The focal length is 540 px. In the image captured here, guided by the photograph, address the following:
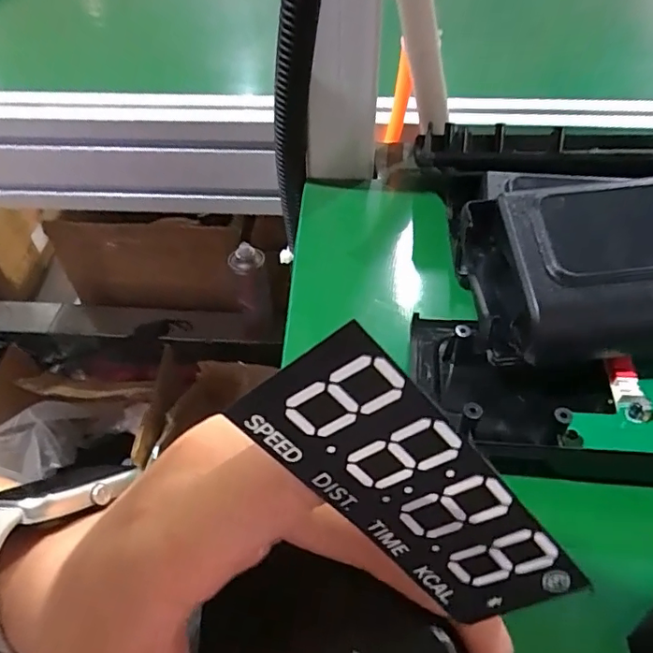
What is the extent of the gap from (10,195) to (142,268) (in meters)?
0.68

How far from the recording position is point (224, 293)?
43.40 inches

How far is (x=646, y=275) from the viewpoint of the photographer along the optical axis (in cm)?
18.8

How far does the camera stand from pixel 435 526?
107mm

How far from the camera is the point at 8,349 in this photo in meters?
1.07

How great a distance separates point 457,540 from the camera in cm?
10.8

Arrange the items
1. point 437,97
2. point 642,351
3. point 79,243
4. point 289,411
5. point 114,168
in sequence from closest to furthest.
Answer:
1. point 289,411
2. point 642,351
3. point 437,97
4. point 114,168
5. point 79,243

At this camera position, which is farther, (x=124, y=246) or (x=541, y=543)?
(x=124, y=246)

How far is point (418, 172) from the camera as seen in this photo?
0.33 m

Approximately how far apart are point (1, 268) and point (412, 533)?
1.46 m

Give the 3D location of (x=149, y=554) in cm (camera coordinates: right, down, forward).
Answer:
(-3.7, 4.8, 11.2)

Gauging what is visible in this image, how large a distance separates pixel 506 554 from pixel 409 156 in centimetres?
27.7

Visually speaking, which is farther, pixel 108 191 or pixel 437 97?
pixel 108 191

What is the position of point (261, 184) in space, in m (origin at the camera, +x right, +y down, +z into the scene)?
(-0.050, -0.109, 0.414)

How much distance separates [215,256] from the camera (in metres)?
1.07

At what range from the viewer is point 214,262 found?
108.3 centimetres

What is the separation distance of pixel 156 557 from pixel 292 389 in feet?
0.17

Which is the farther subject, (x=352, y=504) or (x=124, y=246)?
(x=124, y=246)

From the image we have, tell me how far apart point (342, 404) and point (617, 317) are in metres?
0.14

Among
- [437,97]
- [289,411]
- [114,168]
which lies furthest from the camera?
[114,168]

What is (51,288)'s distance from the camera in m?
1.66

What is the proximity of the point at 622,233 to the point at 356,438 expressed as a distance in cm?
15.2

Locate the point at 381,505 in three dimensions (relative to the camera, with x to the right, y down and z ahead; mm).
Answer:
(11, 36, 107)
